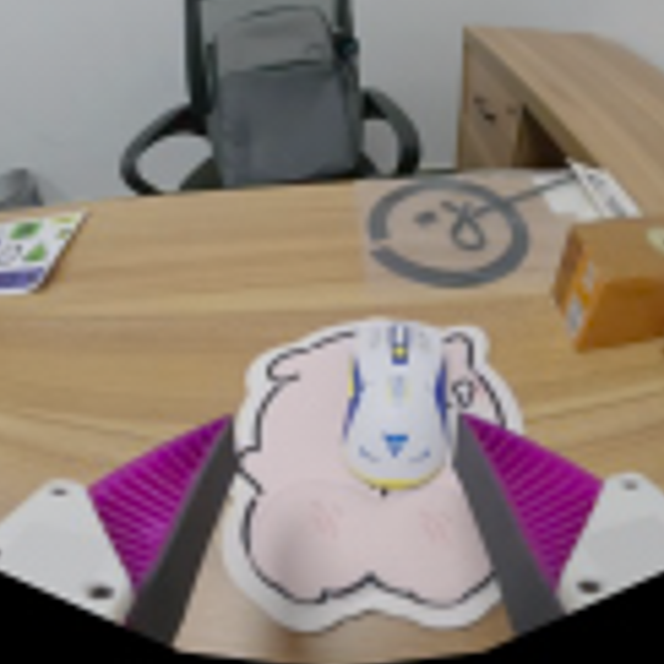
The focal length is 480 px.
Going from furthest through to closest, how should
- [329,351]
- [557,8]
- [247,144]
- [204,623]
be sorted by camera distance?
1. [557,8]
2. [247,144]
3. [329,351]
4. [204,623]

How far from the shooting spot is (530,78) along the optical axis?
75.0 centimetres

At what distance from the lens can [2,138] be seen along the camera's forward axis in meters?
1.619

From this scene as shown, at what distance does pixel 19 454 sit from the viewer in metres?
0.305

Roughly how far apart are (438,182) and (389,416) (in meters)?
0.327

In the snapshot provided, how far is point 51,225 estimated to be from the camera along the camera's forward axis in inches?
19.96

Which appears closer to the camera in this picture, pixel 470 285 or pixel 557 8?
pixel 470 285

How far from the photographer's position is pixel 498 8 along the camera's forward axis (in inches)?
50.06

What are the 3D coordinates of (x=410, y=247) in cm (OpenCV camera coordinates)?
(7.4, -7.8, 43.9)

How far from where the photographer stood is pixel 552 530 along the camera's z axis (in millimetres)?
92

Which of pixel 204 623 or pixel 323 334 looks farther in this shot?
pixel 323 334

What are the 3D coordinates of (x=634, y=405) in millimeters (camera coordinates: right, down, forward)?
(223, 66, 302)

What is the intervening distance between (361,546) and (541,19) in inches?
68.07

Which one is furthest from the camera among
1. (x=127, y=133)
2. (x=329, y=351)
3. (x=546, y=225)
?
(x=127, y=133)

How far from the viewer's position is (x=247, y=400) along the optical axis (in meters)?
0.336

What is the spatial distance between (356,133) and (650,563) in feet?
3.453

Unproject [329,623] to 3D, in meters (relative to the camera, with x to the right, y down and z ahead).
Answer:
(-0.002, 0.164, 0.227)

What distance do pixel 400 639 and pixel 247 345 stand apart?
0.247 m

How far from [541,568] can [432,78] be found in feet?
5.662

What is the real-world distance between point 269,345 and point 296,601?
0.200m

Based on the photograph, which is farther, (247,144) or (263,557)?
(247,144)

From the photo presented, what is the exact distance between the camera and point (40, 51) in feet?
4.419

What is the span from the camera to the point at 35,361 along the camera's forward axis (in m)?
0.368
